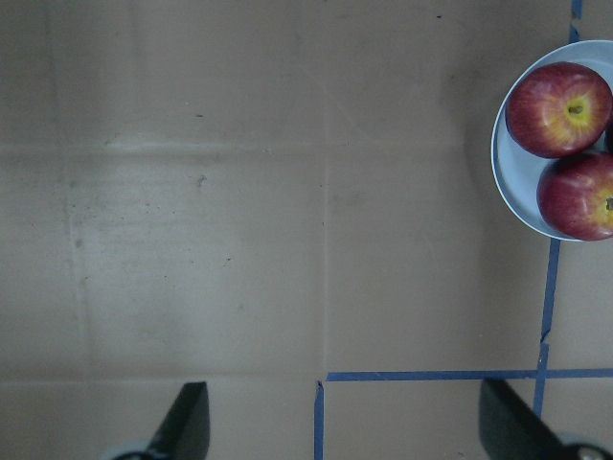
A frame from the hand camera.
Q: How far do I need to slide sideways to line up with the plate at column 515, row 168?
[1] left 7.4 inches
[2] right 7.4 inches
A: [2] right 7.4 inches
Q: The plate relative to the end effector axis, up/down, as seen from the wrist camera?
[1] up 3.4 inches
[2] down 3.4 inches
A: [1] up 3.4 inches
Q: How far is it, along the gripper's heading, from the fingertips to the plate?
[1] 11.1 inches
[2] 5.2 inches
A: [1] 11.1 inches
